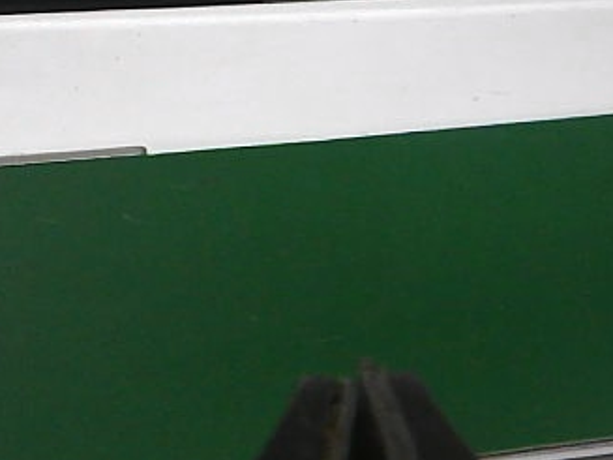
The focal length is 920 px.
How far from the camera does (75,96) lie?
19.92 inches

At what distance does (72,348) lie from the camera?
0.328 metres

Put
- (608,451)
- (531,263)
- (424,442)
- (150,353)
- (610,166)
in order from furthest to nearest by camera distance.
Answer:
(610,166)
(531,263)
(150,353)
(608,451)
(424,442)

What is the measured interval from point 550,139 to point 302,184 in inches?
4.29

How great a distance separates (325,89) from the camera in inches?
20.04

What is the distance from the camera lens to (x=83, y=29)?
0.540 metres

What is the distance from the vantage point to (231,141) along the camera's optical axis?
48.5 centimetres

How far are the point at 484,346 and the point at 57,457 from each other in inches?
5.86

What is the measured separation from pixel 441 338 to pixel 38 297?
14.8cm

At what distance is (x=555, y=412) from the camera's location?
308 mm

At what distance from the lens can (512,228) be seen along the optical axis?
1.179 ft

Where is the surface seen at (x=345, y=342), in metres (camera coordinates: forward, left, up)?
(0.328, -0.014, -0.040)

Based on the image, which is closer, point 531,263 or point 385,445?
point 385,445

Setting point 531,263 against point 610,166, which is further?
point 610,166

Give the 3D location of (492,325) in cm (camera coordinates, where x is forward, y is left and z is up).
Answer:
(33.1, -6.7, -3.5)

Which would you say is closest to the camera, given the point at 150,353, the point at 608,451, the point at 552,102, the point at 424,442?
the point at 424,442

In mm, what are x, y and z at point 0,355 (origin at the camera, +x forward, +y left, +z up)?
(326, 106, -44)

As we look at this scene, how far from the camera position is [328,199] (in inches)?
14.57

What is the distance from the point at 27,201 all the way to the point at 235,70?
0.597 ft

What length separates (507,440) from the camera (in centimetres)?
30.3

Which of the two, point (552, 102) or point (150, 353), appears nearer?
point (150, 353)

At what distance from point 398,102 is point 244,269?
190mm

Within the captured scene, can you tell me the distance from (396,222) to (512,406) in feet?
0.292
